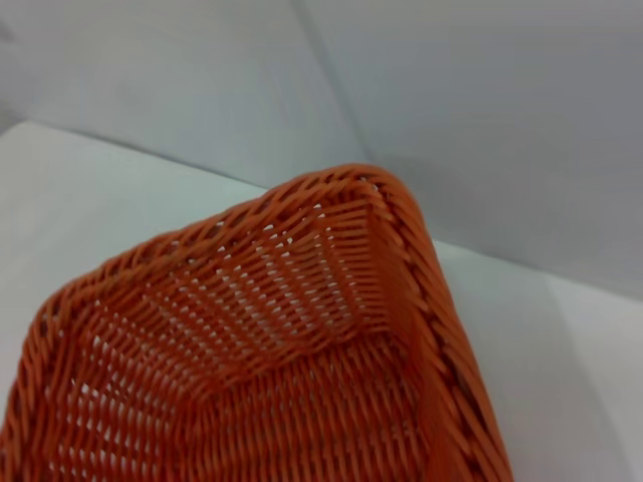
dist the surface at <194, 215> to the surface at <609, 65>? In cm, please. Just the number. 36.1
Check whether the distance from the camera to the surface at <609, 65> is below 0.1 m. No.
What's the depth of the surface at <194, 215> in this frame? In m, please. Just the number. 0.498
